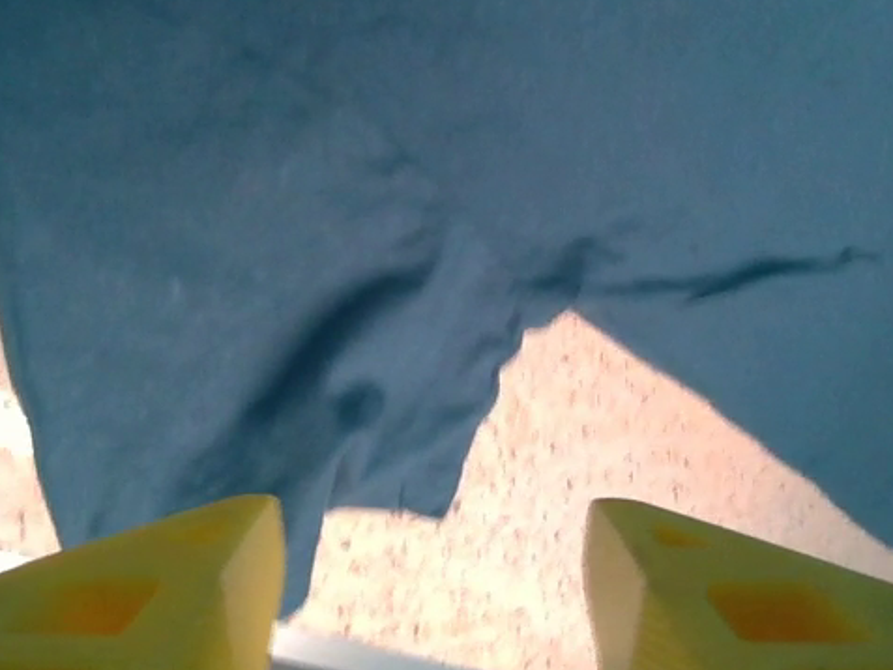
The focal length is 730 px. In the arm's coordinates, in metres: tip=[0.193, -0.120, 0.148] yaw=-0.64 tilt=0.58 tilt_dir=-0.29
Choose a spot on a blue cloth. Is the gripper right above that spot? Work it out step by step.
Blue cloth: at (321, 103)
Where the gripper would land: (180, 271)
Error right in the picture ≈ 0.045 m
Error up in the picture ≈ 0.046 m
Picture right, in the arm's axes = (cos(yaw), sin(yaw)) = (cos(-0.64), sin(-0.64)) = (0.802, -0.597)
Picture up, in the arm's axes = (-sin(yaw), cos(yaw)) = (0.597, 0.802)
Move = error right × picture right + error up × picture up = 0.045 × (0.802, -0.597) + 0.046 × (0.597, 0.802) = (0.064, 0.010) m
Target = tip + move = (0.193, -0.120) + (0.064, 0.010) = (0.257, -0.110) m
Length of the move = √(0.064² + 0.010²) = 0.065 m
Lined up (within 0.02 m)? 0.065 ≥ 0.02, so no
